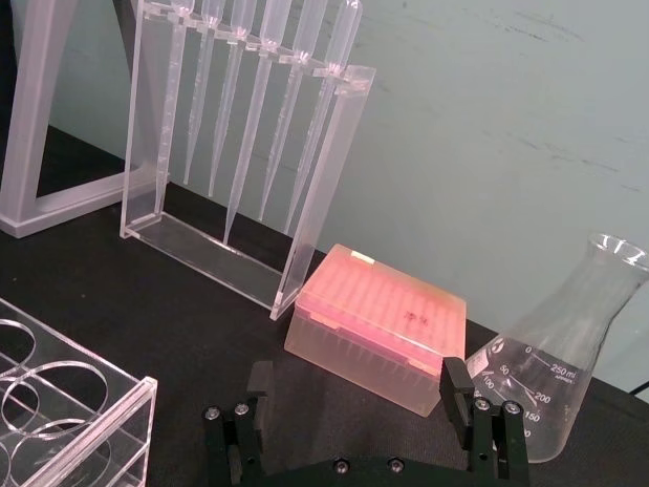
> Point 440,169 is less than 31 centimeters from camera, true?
No
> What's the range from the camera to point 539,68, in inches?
21.0 inches
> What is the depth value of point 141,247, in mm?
347 millimeters
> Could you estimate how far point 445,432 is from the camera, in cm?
27.8 centimeters
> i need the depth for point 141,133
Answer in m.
0.313 meters
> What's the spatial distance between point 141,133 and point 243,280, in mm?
139 millimeters
